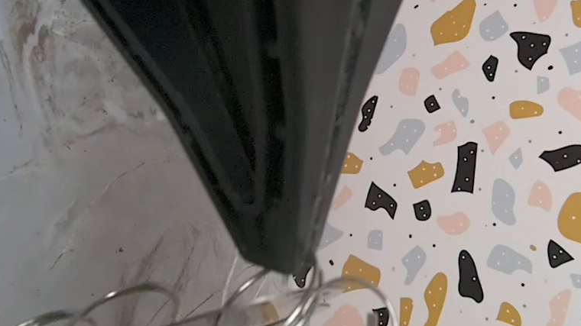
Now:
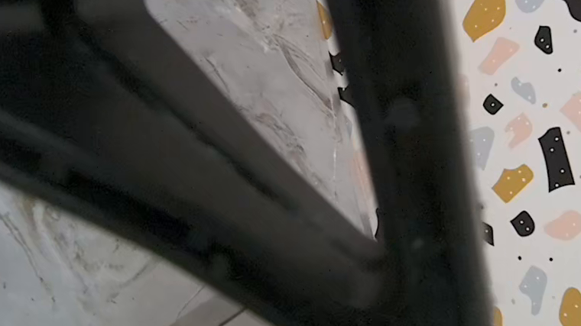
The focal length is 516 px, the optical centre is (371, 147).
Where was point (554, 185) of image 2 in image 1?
[456, 188]
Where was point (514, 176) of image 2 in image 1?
[428, 169]
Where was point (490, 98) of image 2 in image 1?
[431, 98]
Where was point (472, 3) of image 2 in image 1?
[445, 12]
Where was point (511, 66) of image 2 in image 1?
[457, 78]
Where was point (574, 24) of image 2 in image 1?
[517, 65]
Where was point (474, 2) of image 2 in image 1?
[446, 12]
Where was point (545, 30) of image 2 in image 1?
[493, 60]
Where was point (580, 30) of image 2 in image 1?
[520, 72]
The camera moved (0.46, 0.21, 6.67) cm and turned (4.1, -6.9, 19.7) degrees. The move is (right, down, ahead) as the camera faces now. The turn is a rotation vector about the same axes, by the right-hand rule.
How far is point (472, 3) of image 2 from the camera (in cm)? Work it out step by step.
Same point in image 1: (445, 12)
Lens distortion: small, but non-square pixels can throw off triangulation
Depth: about 53.7 cm
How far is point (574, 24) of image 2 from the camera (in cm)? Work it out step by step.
Same point in image 1: (517, 65)
Lens distortion: small, but non-square pixels can throw off triangulation
Depth: about 47.8 cm
